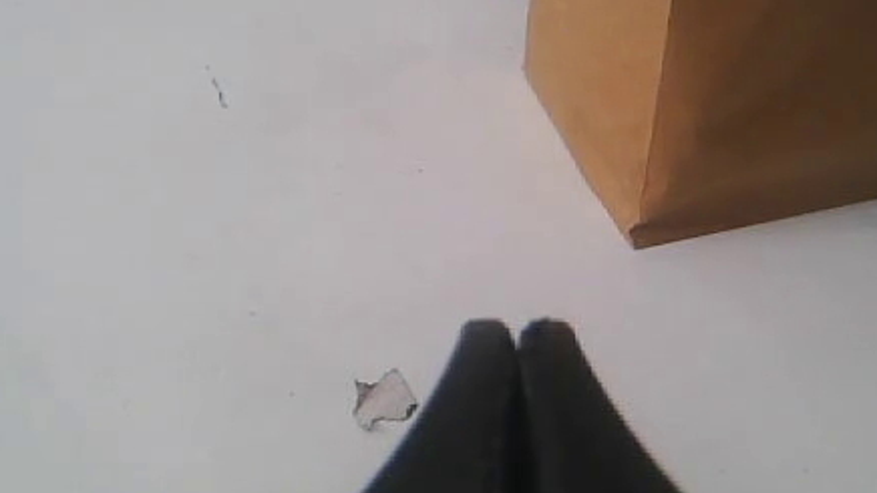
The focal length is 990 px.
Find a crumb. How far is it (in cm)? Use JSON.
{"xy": [383, 397], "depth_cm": 33.3}
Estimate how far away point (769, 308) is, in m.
0.370
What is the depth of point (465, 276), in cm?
38.3
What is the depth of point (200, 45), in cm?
52.7
